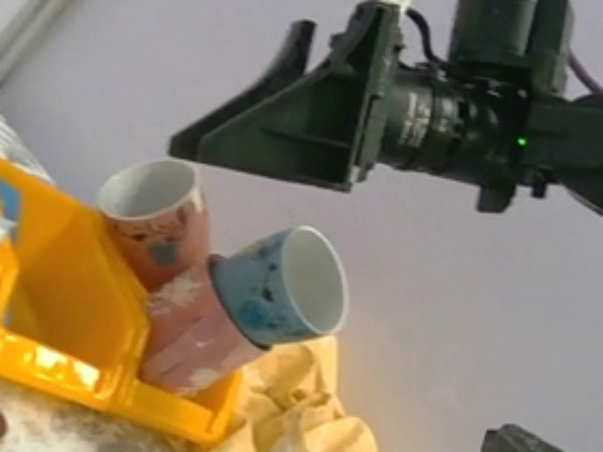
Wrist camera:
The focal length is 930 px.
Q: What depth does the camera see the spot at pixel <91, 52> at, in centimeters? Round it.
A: It's 102 cm away.
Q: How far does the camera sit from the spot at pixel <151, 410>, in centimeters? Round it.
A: Maybe 67 cm.
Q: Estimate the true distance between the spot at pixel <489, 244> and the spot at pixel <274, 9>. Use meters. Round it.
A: About 0.32 m, straight-line.
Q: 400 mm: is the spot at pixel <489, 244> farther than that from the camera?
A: yes
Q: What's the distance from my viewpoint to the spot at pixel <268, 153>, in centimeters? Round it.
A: The camera is 50 cm from the spot at pixel <268, 153>.
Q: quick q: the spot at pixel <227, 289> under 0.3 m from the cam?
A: no
